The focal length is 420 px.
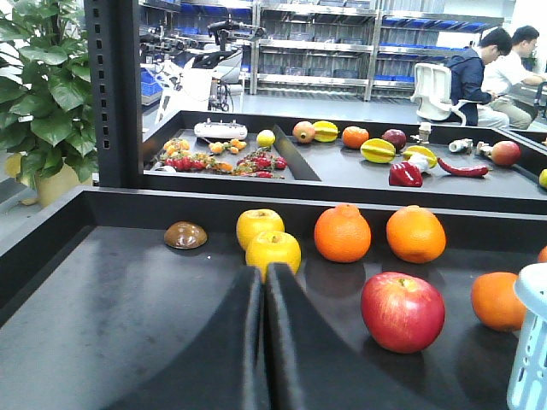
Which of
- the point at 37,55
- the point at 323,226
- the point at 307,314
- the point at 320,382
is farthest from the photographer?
the point at 37,55

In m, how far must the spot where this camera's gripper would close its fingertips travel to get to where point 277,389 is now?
0.039

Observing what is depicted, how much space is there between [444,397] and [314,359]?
467 millimetres

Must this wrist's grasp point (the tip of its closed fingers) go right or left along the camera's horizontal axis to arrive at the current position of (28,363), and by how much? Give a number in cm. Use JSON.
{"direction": "left", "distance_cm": 25.3}

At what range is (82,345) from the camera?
0.480 metres

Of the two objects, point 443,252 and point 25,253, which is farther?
point 443,252

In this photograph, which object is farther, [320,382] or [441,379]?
[441,379]

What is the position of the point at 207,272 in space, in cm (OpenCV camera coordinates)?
(-9.1, 13.4, 65.5)

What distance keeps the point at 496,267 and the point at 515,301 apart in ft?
0.714

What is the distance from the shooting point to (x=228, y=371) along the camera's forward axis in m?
0.067

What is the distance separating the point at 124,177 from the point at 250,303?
0.775 metres

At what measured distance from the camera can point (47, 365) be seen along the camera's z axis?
0.449 metres

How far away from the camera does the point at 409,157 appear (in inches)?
50.63

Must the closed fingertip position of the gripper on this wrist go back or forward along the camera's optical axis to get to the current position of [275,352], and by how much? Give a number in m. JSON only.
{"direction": "back", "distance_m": 0.032}

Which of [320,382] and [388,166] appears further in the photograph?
[388,166]

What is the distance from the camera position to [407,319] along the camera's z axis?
48.6 cm

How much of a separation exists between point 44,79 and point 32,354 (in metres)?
1.944

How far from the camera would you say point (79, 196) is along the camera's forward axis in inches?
28.84

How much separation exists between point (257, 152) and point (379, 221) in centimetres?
53.1

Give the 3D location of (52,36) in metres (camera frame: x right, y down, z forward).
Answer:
(-1.099, -0.774, 2.175)

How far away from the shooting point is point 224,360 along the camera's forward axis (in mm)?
71

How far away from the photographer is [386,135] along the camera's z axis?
147.1cm

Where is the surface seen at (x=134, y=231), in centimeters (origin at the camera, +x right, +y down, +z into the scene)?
(-24.0, 8.2, 76.9)

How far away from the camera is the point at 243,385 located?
6.2 cm

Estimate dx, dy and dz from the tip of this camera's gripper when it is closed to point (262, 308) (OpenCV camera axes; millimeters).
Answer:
(-1, -1, -22)

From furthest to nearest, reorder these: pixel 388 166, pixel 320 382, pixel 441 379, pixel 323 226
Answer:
pixel 388 166 → pixel 323 226 → pixel 441 379 → pixel 320 382

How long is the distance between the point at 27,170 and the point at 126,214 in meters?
1.630
